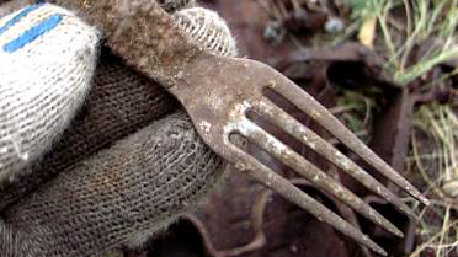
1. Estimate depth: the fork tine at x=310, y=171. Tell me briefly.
The range from the camera to the fork tine at x=310, y=171 is 28 centimetres.
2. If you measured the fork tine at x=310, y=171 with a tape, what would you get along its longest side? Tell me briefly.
Measured end to end, the fork tine at x=310, y=171 is approximately 5 centimetres.
